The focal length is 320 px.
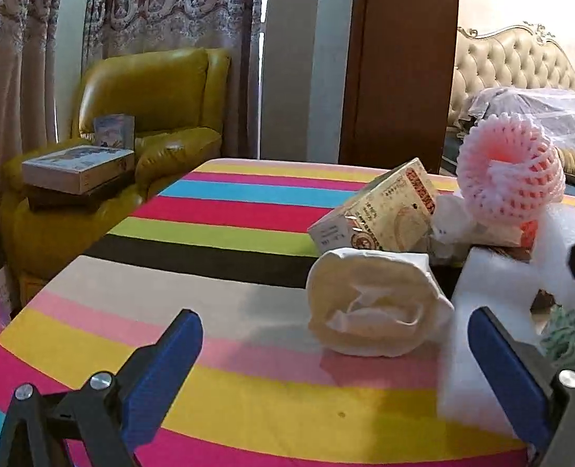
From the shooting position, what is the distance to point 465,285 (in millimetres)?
167

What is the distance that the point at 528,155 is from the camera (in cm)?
15.5

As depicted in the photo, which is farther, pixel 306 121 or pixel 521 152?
pixel 306 121

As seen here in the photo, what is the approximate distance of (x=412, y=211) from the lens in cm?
22.6

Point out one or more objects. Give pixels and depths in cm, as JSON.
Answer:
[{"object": "striped worktop", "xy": [211, 396], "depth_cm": 15.4}]

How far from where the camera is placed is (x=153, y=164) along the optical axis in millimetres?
917

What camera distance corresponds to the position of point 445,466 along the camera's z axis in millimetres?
108

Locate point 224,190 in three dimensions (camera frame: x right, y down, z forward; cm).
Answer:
(-8.5, -5.7, 42.4)

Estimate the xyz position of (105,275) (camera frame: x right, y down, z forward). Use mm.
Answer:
(-160, 37, 249)

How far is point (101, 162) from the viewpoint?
0.947 m

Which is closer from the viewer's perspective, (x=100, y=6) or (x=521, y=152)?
(x=521, y=152)

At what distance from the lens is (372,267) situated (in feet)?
0.507

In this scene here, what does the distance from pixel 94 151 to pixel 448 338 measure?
1.324 meters

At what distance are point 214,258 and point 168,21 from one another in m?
1.808

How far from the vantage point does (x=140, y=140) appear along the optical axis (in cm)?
133.6

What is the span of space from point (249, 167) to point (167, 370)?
455 millimetres

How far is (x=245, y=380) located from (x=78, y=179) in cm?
93.8

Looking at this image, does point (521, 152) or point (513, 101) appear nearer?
point (521, 152)
